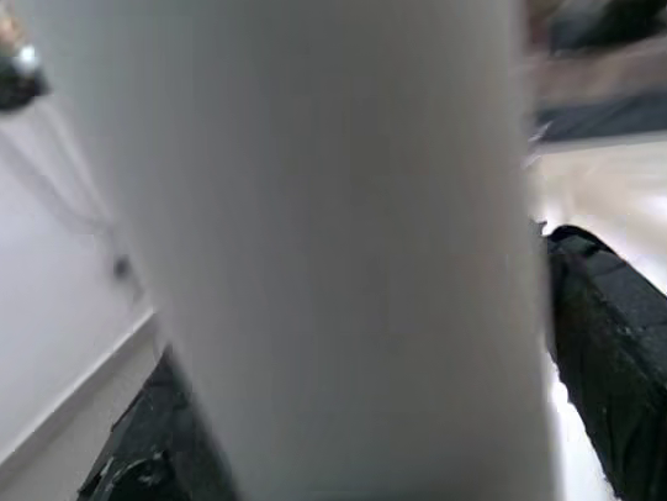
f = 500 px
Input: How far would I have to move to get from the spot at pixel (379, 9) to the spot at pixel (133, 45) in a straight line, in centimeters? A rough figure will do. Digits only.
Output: 2
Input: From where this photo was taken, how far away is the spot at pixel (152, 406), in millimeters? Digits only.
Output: 63
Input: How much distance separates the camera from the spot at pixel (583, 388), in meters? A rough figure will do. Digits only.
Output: 0.07
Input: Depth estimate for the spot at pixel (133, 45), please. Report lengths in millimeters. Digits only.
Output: 43
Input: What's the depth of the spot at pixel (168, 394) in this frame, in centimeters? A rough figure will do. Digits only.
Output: 6
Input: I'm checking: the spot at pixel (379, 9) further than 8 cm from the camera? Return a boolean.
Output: False
